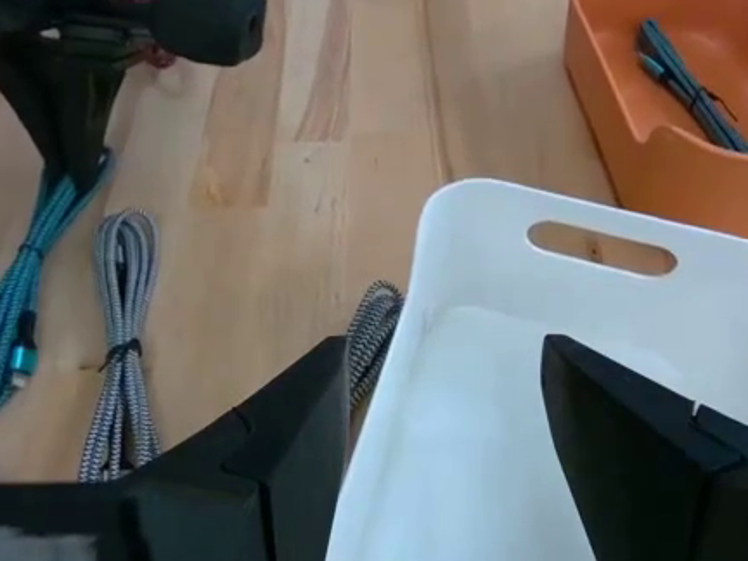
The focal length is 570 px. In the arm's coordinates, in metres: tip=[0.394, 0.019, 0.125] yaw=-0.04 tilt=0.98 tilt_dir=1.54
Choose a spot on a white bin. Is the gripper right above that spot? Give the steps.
White bin: at (456, 515)
Going straight down, the gripper lands at: (443, 519)
Offset right in the picture ≈ 0.005 m
Offset up in the picture ≈ 0.002 m
Picture right, in the arm's axes = (cos(yaw), sin(yaw)) = (cos(-0.04), sin(-0.04)) = (0.999, -0.040)
Picture up, in the arm's axes = (-sin(yaw), cos(yaw)) = (0.040, 0.999)
Move = offset right × picture right + offset up × picture up = 0.005 × (0.999, -0.040) + 0.002 × (0.040, 0.999) = (0.005, 0.002) m
New position = tip + move = (0.394, 0.019) + (0.005, 0.002) = (0.399, 0.021) m
Length of the move = √(0.005² + 0.002²) = 0.005 m
Lined up (within 0.02 m)? 0.005 < 0.02, so yes
